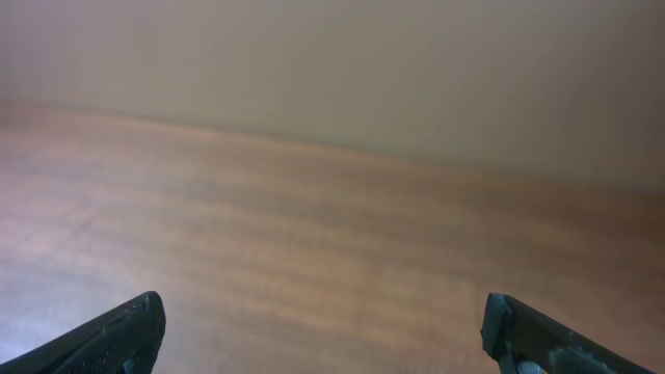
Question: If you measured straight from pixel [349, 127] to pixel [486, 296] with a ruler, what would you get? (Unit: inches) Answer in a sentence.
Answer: The Euclidean distance from pixel [349, 127] to pixel [486, 296] measures 14.9 in.

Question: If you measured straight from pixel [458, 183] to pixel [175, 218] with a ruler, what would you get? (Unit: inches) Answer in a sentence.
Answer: The Euclidean distance from pixel [458, 183] to pixel [175, 218] measures 16.8 in.

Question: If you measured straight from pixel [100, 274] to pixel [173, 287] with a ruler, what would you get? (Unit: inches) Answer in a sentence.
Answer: The Euclidean distance from pixel [100, 274] to pixel [173, 287] measures 3.0 in.

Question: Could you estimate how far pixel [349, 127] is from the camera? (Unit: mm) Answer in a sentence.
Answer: Relative to the camera, pixel [349, 127] sits at a depth of 624 mm.

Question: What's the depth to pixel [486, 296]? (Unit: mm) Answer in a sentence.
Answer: The distance between the lens and pixel [486, 296] is 340 mm.

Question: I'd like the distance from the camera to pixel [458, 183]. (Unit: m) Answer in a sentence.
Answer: The range from the camera to pixel [458, 183] is 0.550 m.

